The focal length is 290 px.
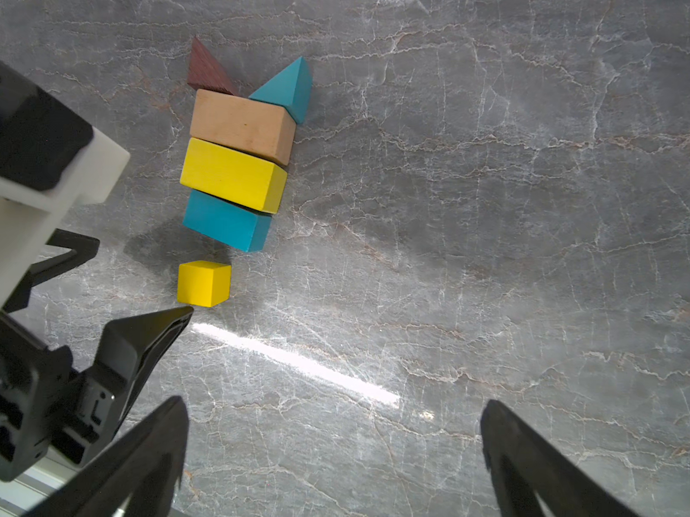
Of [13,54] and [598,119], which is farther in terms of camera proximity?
[13,54]

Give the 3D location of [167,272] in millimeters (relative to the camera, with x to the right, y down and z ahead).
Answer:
(-141, 10, 224)

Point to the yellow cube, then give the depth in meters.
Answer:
[202, 283], 0.195 meters

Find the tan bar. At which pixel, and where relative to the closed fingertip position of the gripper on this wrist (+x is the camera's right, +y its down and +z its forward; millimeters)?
(241, 125), offset (-63, -128, 86)

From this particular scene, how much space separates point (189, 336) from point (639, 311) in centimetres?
31.3

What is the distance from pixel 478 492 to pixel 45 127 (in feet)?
0.999

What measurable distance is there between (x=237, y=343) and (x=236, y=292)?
0.037 metres

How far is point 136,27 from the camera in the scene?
215 millimetres

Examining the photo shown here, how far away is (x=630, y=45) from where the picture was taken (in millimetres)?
188

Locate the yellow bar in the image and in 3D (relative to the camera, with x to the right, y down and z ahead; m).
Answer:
(232, 175), at (-0.073, -0.050, 0.183)

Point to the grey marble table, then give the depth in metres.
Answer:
(494, 224), 0.201 metres

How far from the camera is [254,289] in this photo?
21.8 cm

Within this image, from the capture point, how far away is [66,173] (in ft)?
0.355

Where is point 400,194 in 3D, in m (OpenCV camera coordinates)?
(0.039, -0.042, 0.205)

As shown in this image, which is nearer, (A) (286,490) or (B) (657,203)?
(B) (657,203)

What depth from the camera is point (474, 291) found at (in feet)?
0.671

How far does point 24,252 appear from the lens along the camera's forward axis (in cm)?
10.5

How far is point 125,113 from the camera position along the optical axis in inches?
8.63

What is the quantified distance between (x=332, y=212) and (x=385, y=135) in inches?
2.45

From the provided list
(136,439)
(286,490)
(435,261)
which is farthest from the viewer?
(286,490)

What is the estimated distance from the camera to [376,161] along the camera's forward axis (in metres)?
0.205
